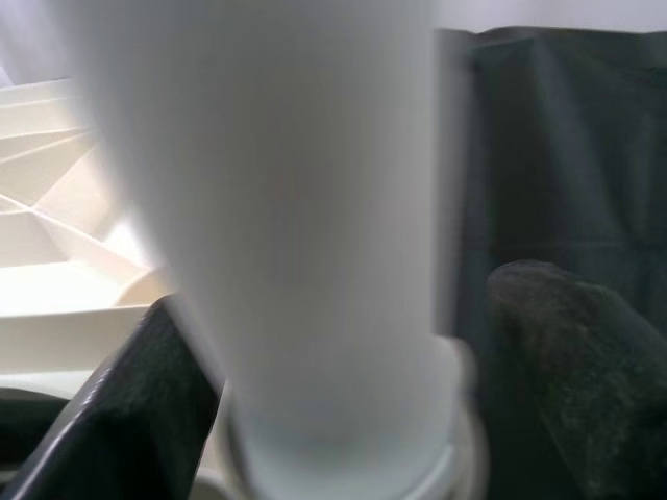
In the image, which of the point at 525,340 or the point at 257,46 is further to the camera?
the point at 525,340

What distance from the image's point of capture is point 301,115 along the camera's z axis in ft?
0.185

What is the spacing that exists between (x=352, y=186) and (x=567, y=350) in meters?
0.046

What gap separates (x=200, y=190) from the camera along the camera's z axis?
0.204ft

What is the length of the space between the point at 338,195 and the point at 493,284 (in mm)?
44

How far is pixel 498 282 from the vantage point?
0.086 meters

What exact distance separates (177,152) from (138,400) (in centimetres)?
3.6

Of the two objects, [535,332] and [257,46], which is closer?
[257,46]

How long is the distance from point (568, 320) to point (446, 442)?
0.032 metres

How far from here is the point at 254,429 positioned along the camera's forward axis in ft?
0.236

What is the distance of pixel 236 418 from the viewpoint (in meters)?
0.074

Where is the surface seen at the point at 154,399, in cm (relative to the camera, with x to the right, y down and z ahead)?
(-2.6, 2.3, 6.2)

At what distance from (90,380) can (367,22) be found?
0.066 meters

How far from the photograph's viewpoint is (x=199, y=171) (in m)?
0.061

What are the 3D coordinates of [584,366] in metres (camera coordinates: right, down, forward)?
(0.040, 0.020, 0.068)

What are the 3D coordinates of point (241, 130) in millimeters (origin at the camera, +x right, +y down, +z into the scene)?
(-13, -16, 57)

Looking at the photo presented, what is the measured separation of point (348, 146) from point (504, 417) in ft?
0.196

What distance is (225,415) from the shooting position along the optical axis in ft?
0.248

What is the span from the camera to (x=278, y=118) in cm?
5.6

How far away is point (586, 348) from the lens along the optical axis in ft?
0.227
